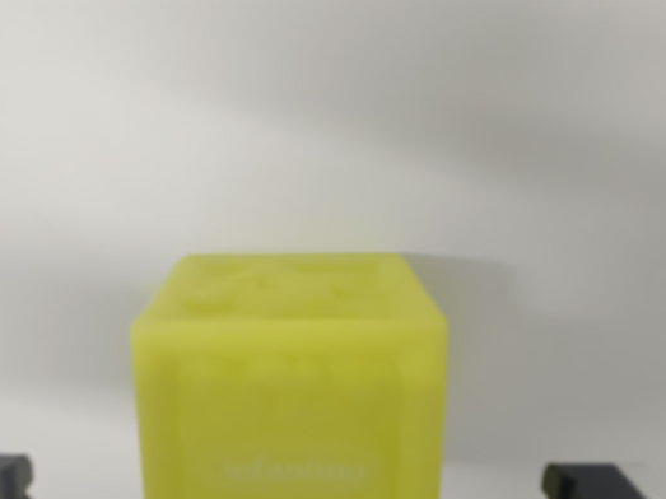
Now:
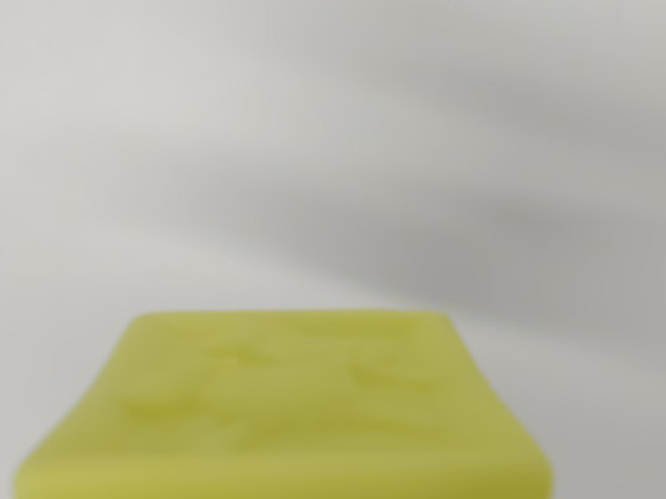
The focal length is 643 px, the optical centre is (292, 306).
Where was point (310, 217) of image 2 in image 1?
hidden
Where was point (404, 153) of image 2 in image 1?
[506, 194]
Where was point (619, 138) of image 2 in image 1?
out of view
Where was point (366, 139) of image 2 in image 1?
[429, 167]
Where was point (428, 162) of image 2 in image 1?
[554, 212]
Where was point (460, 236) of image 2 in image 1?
[611, 353]
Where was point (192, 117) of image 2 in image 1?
[75, 125]
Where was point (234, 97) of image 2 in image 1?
[159, 83]
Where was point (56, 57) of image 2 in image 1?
out of view
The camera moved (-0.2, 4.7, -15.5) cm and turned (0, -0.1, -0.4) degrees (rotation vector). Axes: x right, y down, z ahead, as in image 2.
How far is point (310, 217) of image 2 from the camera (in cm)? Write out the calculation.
Same point in image 1: hidden, so can't triangulate
Depth ~ 31.6 cm
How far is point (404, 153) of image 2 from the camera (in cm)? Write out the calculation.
Same point in image 1: (506, 194)
Lens distortion: small
With the camera's turn undone = (506, 194) rotated by (0, 0.1, 0.4) degrees = (508, 195)
Shift in x = 508 - 404 = 104 px
Pixels from centre = 508 - 292 = 216 px
Depth = (focal length * move right - pixels from centre * move ahead) / shift = (643 * (-0.2) - 216 * (-15.5)) / 104 = (-128.6 - (-3348)) / 104 = 3219.4 / 104 = 31.0 cm
